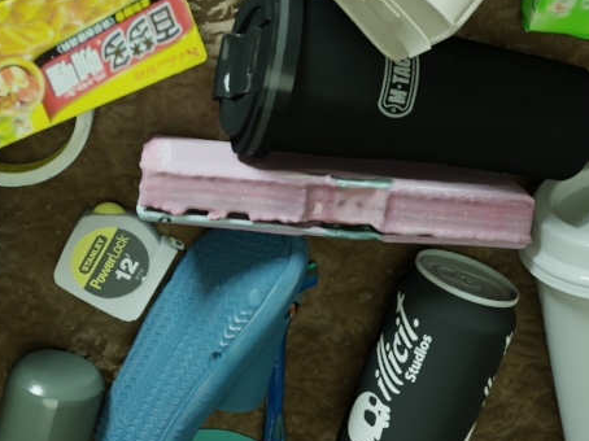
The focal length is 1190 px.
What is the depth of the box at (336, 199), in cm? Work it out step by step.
Opposite edges: (140, 176), (533, 216)
Actual span ~ 23.8 cm
Span in the image = sqrt((533 - 140)**2 + (216 - 176)**2) = 395 px
Distance from the camera = focal length * actual span / span in the image = 1190 * 23.8 / 395 = 71.7 cm
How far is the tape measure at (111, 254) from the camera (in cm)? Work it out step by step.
Opposite edges: (71, 231), (161, 284)
Actual span ~ 6.5 cm
Span in the image = sqrt((161 - 71)**2 + (284 - 231)**2) = 104 px
Distance from the camera = focal length * actual span / span in the image = 1190 * 6.5 / 104 = 74.4 cm
